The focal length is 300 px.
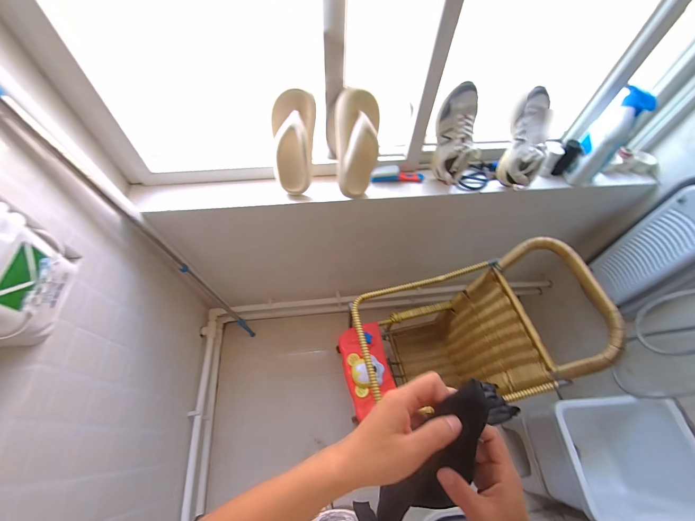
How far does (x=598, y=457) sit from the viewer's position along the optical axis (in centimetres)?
107.2

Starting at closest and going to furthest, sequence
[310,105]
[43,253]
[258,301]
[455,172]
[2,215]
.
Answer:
[2,215] → [43,253] → [310,105] → [455,172] → [258,301]

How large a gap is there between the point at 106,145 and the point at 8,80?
252mm

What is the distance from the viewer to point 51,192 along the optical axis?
1.887ft

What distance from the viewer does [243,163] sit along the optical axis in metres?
0.906

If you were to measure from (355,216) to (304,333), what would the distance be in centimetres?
59.6

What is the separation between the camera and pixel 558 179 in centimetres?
87.5

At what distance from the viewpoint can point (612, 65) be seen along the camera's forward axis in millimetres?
769

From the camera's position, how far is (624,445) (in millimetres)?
1015

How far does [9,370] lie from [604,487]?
1.694 meters

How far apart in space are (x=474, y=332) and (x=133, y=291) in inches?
39.85

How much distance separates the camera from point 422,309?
40.66 inches

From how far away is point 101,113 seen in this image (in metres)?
0.662

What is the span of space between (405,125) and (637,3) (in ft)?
2.015

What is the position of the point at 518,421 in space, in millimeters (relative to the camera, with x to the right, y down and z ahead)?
(675, 638, 1179)

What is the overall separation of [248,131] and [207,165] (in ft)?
0.503

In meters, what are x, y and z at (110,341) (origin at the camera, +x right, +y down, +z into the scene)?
(-0.559, 0.191, 0.704)

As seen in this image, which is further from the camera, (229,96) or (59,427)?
(229,96)

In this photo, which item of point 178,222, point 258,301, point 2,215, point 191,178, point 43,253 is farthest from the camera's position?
point 258,301

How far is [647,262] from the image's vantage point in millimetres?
942

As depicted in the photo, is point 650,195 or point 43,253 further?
point 650,195

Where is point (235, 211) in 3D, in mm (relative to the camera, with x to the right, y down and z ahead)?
(-418, -184, 1118)
